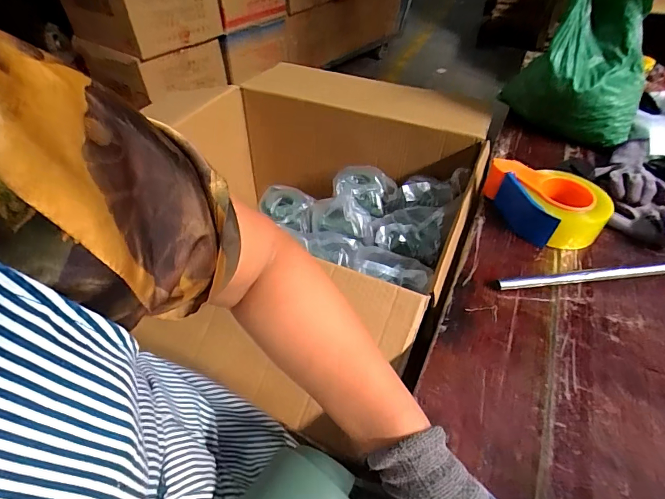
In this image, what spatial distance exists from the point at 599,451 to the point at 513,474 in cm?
8.9

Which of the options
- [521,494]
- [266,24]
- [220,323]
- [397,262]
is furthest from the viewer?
[266,24]

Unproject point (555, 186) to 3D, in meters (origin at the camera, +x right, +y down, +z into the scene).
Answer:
(0.336, -0.095, 0.595)

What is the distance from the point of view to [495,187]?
0.64 m

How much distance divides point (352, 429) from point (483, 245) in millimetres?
376

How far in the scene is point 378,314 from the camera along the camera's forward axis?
1.614 feet

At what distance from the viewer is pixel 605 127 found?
740 millimetres

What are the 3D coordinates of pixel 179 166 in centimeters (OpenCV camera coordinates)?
(-8.1, -4.4, 21.0)

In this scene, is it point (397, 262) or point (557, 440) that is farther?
point (397, 262)

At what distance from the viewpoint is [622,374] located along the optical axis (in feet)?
1.42

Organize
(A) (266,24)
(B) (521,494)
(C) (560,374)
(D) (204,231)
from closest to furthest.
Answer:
(D) (204,231)
(B) (521,494)
(C) (560,374)
(A) (266,24)

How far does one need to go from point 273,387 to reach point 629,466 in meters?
0.37

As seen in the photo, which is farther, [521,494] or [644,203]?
[644,203]

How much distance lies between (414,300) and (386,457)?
0.775 feet

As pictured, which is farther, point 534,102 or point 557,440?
point 534,102

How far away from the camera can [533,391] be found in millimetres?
414

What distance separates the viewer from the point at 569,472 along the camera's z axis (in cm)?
36.0

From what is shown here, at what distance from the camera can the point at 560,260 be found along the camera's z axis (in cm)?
56.3

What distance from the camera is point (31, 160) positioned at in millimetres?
134

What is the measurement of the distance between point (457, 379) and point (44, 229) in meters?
0.39

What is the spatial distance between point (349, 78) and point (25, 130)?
97.1 cm

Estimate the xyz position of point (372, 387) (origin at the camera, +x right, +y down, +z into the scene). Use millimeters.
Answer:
(29, 100, 285)

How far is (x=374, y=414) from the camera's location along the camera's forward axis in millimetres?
282
